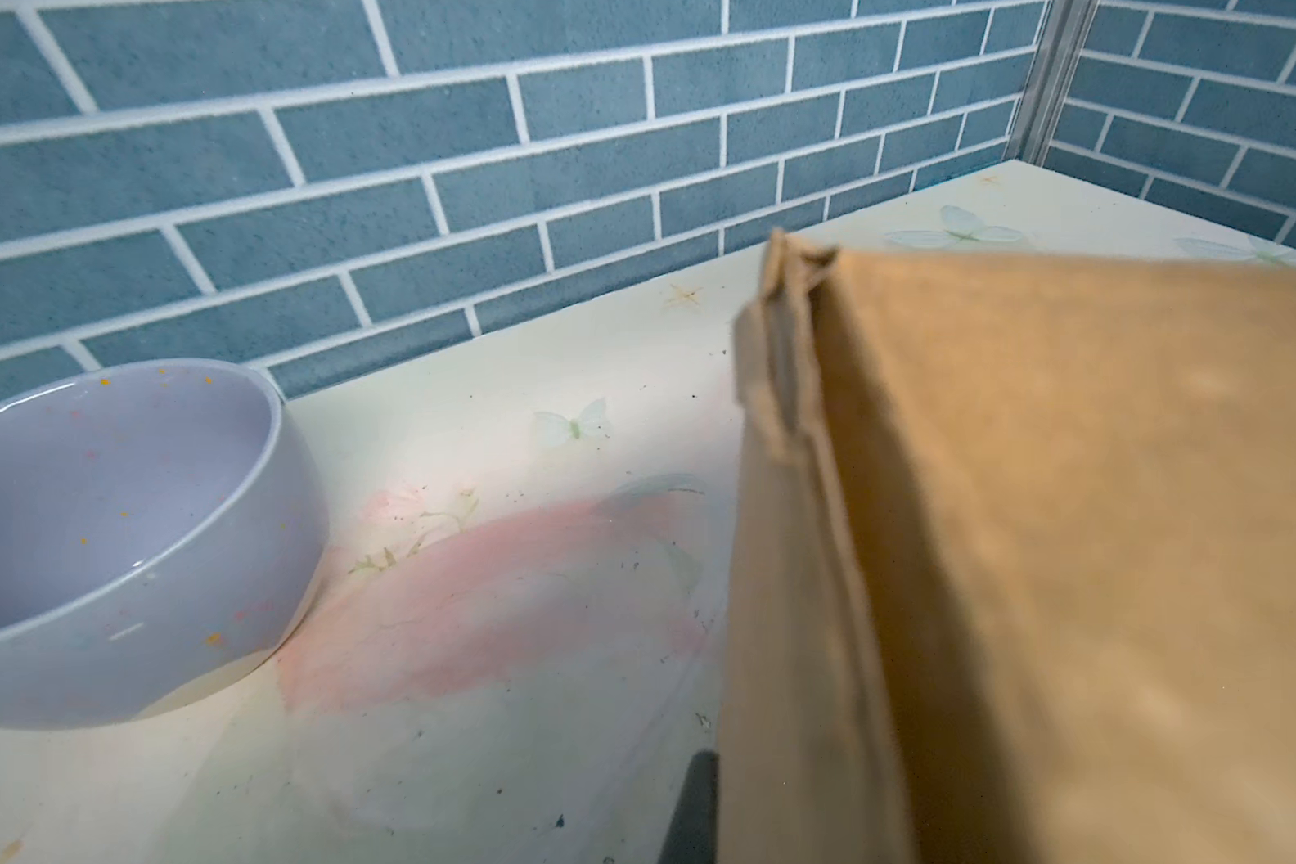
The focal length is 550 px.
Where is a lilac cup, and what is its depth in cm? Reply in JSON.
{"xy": [143, 505], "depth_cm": 22.5}
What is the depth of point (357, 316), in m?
0.355
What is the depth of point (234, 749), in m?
0.191
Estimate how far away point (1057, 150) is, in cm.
64.9
